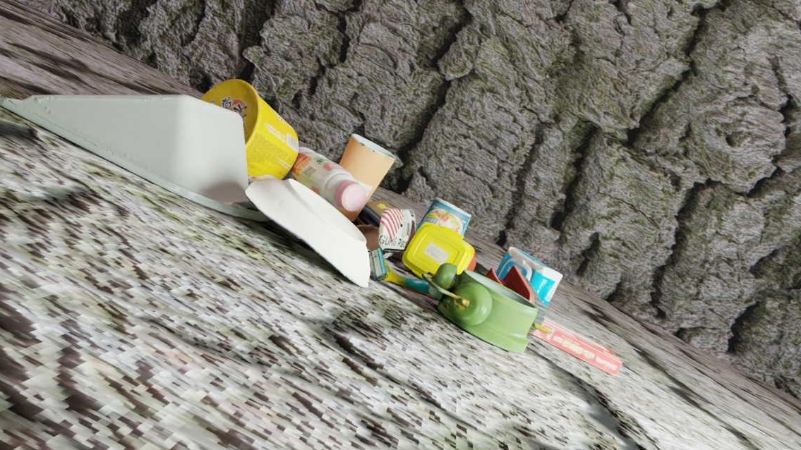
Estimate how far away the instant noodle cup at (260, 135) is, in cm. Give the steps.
Edges: (226, 80), (285, 176)
Real size parallel to the image plane ≈ 16.5 cm
Apparent size = √((285 - 226)² + (176 - 80)²) = 113 px
Focal length ≈ 650 px
Distance = focal length · real size / apparent size = 650 · 16.5 / 113 = 94.9 cm
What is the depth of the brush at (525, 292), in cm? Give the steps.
Edges: (491, 268), (549, 333)
Real size parallel to the image plane ≈ 12.5 cm
Apparent size = √((549 - 491)² + (333 - 268)²) = 87 px
Distance = focal length · real size / apparent size = 650 · 12.5 / 87 = 93.4 cm
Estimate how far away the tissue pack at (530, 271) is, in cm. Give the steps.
Edges: (501, 260), (555, 291)
Real size parallel to the image plane ≈ 11.3 cm
Apparent size = √((555 - 501)² + (291 - 260)²) = 62 px
Distance = focal length · real size / apparent size = 650 · 11.3 / 62 = 118.5 cm
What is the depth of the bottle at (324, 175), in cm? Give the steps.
Edges: (296, 157), (365, 203)
Real size parallel to the image plane ≈ 12.2 cm
Apparent size = √((365 - 296)² + (203 - 157)²) = 83 px
Distance = focal length · real size / apparent size = 650 · 12.2 / 83 = 95.5 cm
